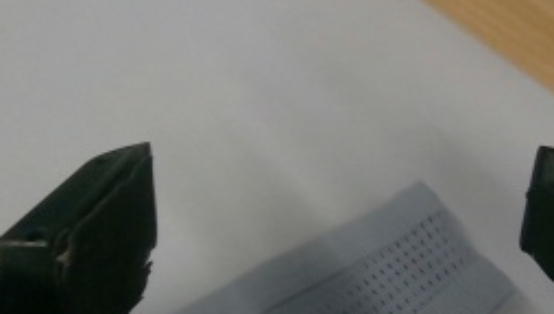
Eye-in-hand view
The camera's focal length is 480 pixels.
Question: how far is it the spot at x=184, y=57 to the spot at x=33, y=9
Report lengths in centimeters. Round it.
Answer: 10 centimeters.

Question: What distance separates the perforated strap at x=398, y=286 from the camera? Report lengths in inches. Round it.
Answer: 6 inches.

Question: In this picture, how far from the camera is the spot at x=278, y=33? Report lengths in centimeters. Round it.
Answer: 24 centimeters.

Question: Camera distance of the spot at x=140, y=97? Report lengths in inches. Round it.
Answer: 9 inches.

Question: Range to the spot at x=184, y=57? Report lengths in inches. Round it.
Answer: 9 inches.

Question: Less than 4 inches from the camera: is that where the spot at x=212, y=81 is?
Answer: No.

